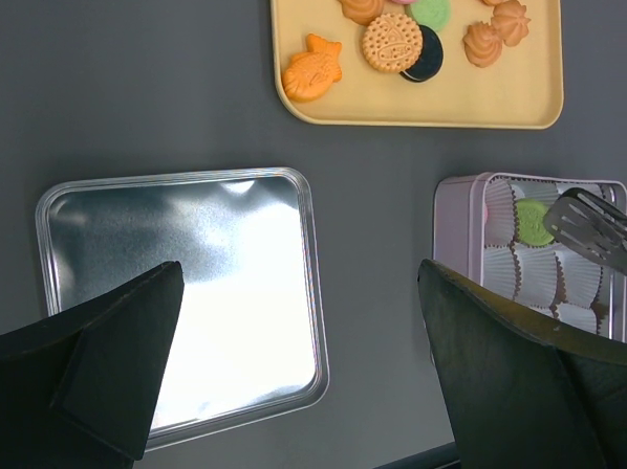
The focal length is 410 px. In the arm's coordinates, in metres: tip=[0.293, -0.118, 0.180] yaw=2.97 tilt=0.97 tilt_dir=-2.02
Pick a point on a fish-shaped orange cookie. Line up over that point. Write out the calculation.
Fish-shaped orange cookie: at (314, 70)
Spot straight below the gripper: (219, 253)
Offset right in the image ~ 0.066 m
Offset up in the image ~ 0.137 m
Image right, in the arm's axes = (cos(yaw), sin(yaw)) = (cos(2.97), sin(2.97)) = (-0.985, 0.171)
Image up, in the arm's axes = (-sin(yaw), cos(yaw)) = (-0.171, -0.985)
Move = offset right * image right + offset up * image up = 0.066 * (-0.985, 0.171) + 0.137 * (-0.171, -0.985) = (-0.088, -0.124) m
Target = tip + move = (0.293, -0.118) + (-0.088, -0.124) = (0.205, -0.242) m
Length of the move = sqrt((-0.088)**2 + (-0.124)**2) = 0.152 m
Lined up already (within 0.02 m)? 0.152 >= 0.02, so no
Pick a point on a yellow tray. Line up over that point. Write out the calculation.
Yellow tray: at (516, 92)
Spot straight below the gripper: (219, 253)
Offset right in the image ~ 0.293 m
Offset up in the image ~ 0.155 m
Image right, in the arm's axes = (cos(yaw), sin(yaw)) = (cos(2.97), sin(2.97)) = (-0.985, 0.171)
Image up, in the arm's axes = (-sin(yaw), cos(yaw)) = (-0.171, -0.985)
Move = offset right * image right + offset up * image up = 0.293 * (-0.985, 0.171) + 0.155 * (-0.171, -0.985) = (-0.315, -0.103) m
Target = tip + move = (0.293, -0.118) + (-0.315, -0.103) = (-0.022, -0.221) m
Length of the move = sqrt((-0.315)**2 + (-0.103)**2) = 0.331 m
Lined up already (within 0.02 m)? 0.331 >= 0.02, so no
